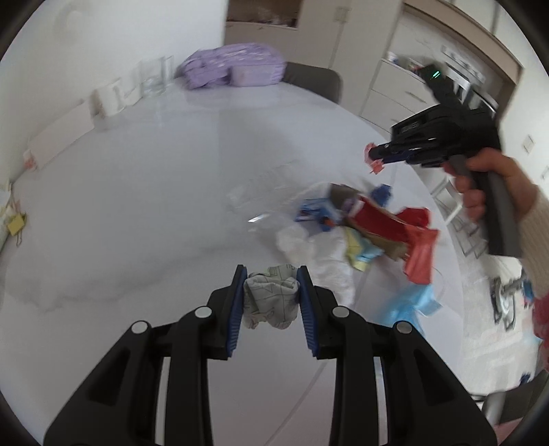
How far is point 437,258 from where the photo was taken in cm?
28.7

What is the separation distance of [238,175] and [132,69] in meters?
0.591

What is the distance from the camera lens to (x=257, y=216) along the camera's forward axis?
283mm

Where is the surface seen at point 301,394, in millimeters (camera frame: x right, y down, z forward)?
(31, 170, 162)

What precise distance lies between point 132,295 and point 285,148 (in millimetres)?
349

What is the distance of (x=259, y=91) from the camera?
1.871 feet

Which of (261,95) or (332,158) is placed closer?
(332,158)

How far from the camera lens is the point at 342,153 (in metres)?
0.414

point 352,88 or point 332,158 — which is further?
point 352,88

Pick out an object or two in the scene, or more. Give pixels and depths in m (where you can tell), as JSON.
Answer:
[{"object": "clear glass", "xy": [152, 77]}, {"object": "purple bag", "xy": [237, 70], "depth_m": 0.527}, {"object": "grey-white crumpled paper wad", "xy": [269, 298], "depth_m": 0.109}]

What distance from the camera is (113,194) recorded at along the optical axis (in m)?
0.271

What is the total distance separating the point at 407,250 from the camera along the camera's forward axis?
0.231 m

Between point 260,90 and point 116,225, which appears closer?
point 116,225

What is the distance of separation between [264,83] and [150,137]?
0.437 m

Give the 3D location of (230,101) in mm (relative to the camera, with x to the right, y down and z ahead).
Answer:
(-108, -329, 496)

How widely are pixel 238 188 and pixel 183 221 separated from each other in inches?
3.72

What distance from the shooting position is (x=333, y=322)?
0.072 meters

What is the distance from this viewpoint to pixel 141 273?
0.211m
